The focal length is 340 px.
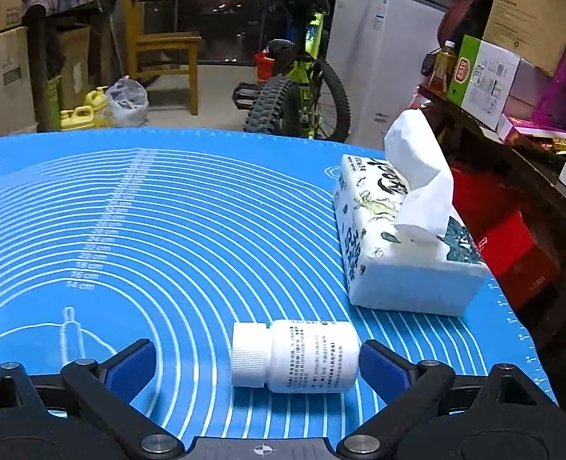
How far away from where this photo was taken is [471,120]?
0.76 meters

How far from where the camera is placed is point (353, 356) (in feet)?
0.49

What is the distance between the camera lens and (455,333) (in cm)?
21.4

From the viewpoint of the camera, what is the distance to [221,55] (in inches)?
108.09

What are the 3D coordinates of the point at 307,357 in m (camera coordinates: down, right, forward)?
(0.057, 0.011, 0.147)

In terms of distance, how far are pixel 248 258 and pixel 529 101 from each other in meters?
0.82

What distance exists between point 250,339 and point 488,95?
0.88 m

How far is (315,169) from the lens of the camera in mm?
374

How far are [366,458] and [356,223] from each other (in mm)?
182

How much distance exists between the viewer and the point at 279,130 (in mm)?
526

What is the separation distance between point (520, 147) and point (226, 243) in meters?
0.72

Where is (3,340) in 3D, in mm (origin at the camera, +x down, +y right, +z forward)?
(64, -173, 153)

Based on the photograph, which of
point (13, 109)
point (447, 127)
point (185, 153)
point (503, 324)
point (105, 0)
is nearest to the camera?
point (503, 324)

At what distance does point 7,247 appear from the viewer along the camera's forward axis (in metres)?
0.21

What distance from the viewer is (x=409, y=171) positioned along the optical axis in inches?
8.97

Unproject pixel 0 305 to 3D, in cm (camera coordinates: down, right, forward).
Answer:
(4.6, -19.2, 17.2)

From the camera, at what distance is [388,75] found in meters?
1.17

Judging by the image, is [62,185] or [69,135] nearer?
[62,185]

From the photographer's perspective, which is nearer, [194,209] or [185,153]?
[194,209]

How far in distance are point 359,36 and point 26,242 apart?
1.41 meters

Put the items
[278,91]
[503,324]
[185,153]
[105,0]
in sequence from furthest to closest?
[105,0], [278,91], [185,153], [503,324]

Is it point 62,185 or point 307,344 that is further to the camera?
point 62,185

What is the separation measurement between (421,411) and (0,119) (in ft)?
3.59
